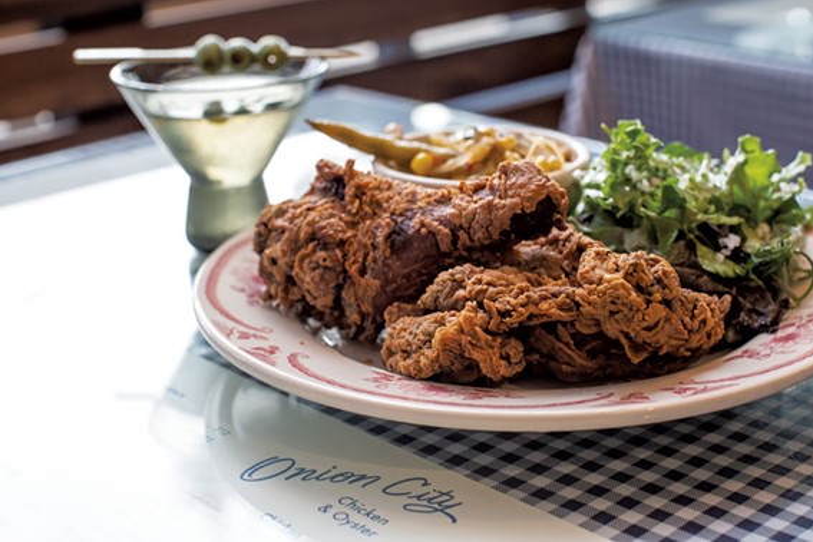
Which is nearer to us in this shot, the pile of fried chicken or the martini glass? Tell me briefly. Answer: The pile of fried chicken, I think.
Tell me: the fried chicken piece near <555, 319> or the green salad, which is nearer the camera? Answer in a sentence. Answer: The nearer one is the fried chicken piece.
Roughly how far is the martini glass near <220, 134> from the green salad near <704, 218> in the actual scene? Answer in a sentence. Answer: I'd say 25.5 centimetres.
